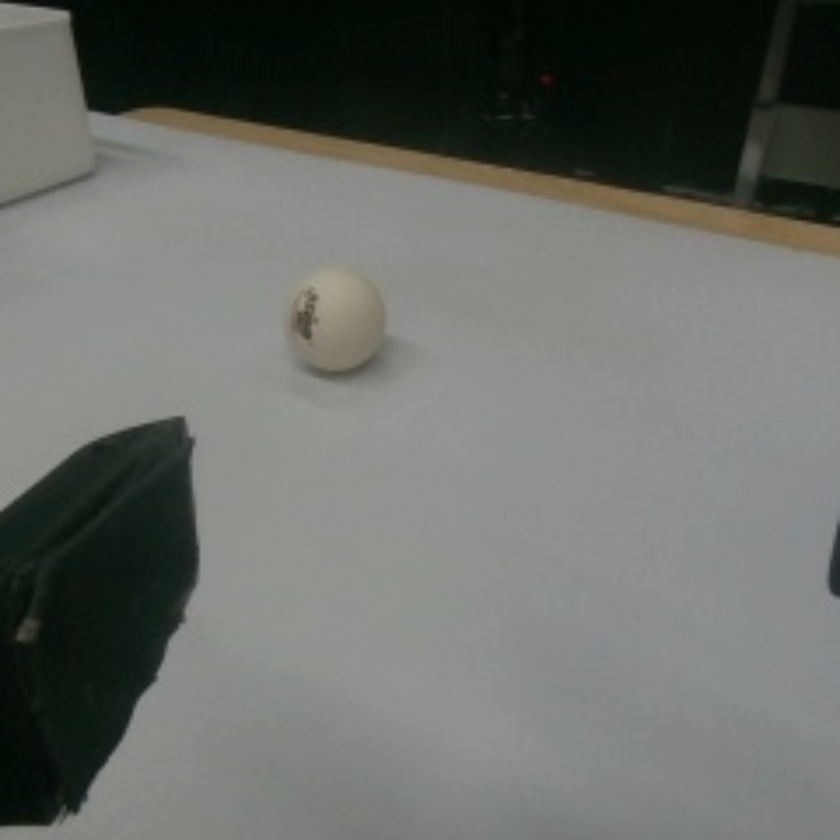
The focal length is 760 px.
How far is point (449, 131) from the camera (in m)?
1.895
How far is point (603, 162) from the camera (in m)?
1.841
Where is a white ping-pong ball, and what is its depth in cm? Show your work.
Position in the image: (337, 306)
Opposite edges: (285, 320), (383, 320)
Apparent size = 383 - 285 = 98 px
Physical size ≈ 3.6 cm
Depth = focal length * physical size / apparent size = 760 * 3.6 / 98 = 27.9 cm
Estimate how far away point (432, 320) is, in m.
0.335
